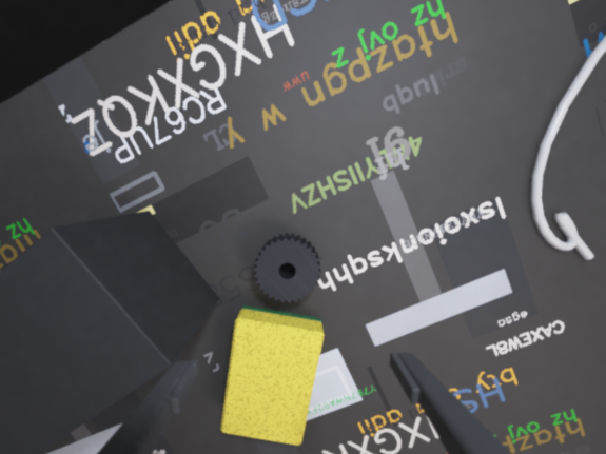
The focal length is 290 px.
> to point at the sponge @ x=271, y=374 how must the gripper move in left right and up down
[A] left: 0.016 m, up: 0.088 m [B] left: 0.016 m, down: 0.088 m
[B] left: 0.016 m, down: 0.088 m
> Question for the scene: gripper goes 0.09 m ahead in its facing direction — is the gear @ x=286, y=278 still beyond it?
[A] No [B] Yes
[B] Yes
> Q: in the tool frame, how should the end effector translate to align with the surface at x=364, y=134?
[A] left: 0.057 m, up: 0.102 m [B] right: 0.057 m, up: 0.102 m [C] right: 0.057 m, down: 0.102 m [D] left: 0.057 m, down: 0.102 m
[B] right: 0.057 m, up: 0.102 m
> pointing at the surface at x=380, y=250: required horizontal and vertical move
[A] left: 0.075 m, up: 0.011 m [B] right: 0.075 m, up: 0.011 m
[B] right: 0.075 m, up: 0.011 m
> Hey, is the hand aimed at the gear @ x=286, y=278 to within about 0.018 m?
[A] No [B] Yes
[B] Yes
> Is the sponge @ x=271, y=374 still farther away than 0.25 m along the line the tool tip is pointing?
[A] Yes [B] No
[B] No
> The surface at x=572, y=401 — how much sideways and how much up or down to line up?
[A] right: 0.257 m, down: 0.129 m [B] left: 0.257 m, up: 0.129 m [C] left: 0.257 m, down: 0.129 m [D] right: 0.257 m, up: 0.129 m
[A] right: 0.257 m, down: 0.129 m
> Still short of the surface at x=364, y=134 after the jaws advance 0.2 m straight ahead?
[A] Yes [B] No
[B] No
